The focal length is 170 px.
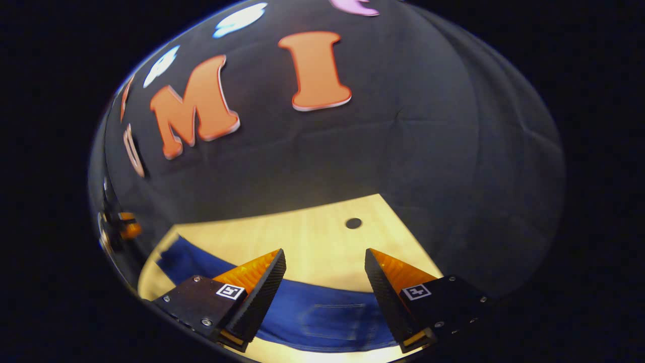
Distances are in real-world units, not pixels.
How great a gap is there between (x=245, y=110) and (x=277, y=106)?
10.6 centimetres

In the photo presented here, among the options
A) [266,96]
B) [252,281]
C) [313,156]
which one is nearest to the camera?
[252,281]

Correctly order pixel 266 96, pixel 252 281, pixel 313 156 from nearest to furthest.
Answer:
pixel 252 281
pixel 266 96
pixel 313 156

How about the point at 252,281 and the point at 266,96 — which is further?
the point at 266,96

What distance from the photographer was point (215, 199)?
0.616 m

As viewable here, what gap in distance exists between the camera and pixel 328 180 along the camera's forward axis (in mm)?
622

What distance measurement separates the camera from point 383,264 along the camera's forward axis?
0.108m

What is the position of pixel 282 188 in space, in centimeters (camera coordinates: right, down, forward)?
(-16.0, 1.3, 62.1)

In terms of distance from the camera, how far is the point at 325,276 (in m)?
0.256

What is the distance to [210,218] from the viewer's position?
0.672 metres

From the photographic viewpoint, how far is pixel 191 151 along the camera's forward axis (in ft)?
1.499

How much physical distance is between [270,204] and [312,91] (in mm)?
522

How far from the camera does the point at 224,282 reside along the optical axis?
0.252 ft

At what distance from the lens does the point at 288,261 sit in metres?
0.312

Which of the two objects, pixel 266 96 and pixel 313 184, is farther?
pixel 313 184

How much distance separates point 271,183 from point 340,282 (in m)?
0.478

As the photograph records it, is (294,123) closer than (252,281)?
No

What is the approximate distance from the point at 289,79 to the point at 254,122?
187 millimetres

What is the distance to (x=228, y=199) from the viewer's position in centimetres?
62.7

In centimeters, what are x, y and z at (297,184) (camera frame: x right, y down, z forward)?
(-10.0, -0.3, 61.8)

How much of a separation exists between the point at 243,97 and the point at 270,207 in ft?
1.654

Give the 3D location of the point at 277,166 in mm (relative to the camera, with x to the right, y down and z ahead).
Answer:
(-165, -77, 564)

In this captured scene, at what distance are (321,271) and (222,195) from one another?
0.573 metres
